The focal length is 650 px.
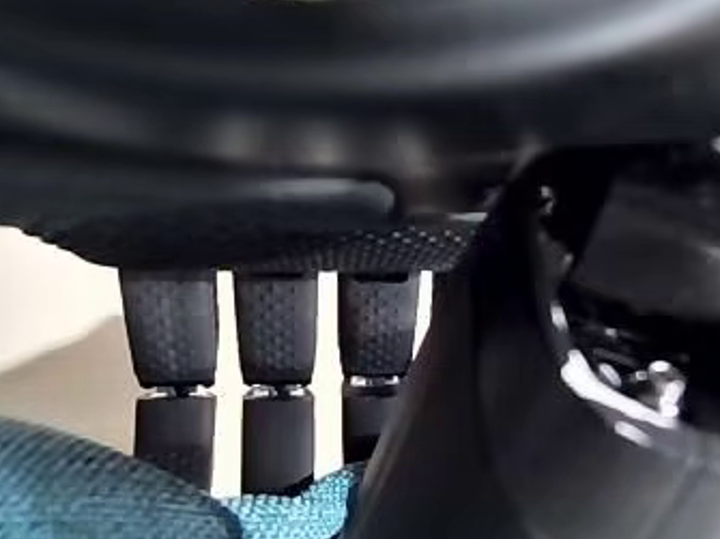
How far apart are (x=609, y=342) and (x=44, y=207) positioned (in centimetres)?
6.5

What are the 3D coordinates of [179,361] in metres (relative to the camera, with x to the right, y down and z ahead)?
(-0.039, 0.020, 0.139)

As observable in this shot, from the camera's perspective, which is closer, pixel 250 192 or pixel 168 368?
pixel 250 192

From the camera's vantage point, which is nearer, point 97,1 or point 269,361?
point 97,1

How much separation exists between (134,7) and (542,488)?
57mm

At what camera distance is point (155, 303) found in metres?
0.125

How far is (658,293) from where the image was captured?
0.067 metres

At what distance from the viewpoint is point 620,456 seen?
59 millimetres

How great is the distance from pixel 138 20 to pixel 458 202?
0.039 m

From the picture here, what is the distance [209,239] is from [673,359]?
57 millimetres

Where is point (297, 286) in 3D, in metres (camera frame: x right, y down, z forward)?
(-0.012, 0.004, 0.128)

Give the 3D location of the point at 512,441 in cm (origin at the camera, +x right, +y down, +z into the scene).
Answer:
(1.6, 1.8, 6.7)

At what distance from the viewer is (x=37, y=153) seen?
6.4 centimetres

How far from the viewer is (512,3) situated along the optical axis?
5.3 cm

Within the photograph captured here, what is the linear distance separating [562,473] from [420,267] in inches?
1.56

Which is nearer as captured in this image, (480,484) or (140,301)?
(480,484)

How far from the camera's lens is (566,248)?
0.069 metres

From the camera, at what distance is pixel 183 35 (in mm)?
55

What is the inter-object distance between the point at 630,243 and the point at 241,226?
0.143ft

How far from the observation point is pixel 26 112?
5.9 centimetres

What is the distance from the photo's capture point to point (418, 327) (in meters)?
0.139
